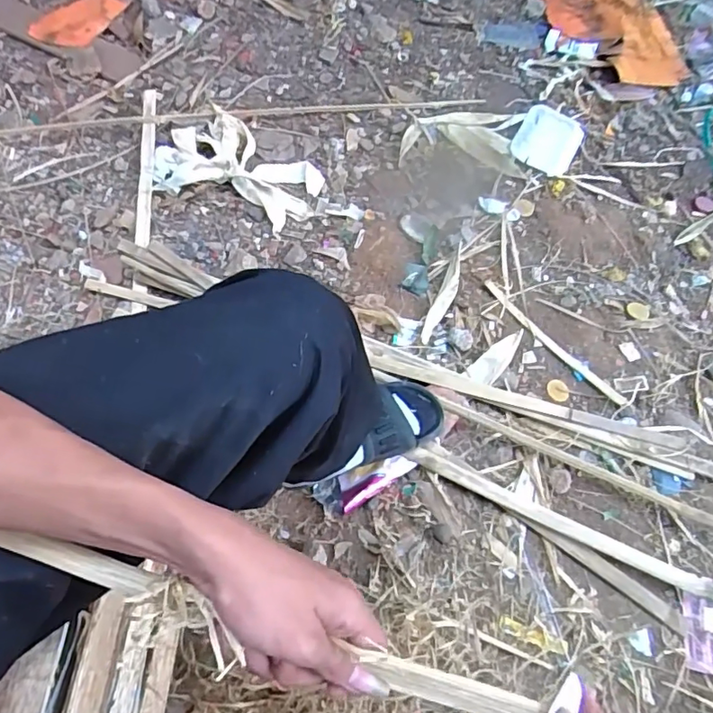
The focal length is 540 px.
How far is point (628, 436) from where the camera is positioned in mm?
815

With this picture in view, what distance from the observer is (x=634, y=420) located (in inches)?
33.23

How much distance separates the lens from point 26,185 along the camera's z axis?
0.982 metres

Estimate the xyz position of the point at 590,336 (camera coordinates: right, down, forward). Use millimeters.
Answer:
(394, -34, 910)

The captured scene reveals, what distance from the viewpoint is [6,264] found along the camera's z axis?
0.912 metres

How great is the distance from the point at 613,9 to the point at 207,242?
1046 mm

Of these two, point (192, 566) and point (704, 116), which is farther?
point (704, 116)

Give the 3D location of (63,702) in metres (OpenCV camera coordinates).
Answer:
(-0.227, 0.268, 0.417)

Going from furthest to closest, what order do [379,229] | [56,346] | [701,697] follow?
[379,229]
[701,697]
[56,346]

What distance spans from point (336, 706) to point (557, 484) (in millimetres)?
423

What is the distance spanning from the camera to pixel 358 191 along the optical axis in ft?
3.351

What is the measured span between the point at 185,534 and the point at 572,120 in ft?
3.717

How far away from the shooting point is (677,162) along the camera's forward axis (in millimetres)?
1079

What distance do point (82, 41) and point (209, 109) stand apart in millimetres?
331

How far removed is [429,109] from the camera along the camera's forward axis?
111.7 centimetres

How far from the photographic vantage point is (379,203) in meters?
1.004

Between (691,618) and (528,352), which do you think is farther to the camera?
(528,352)

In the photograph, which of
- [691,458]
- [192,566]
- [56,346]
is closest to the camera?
[192,566]

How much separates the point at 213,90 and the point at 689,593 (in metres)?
1.215

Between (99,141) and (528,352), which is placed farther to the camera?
(99,141)

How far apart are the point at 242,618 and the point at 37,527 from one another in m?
0.124

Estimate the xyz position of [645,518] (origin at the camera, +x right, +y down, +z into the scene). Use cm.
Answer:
(42.3, 23.6, 78.8)

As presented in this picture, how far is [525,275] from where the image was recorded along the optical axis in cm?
96.1
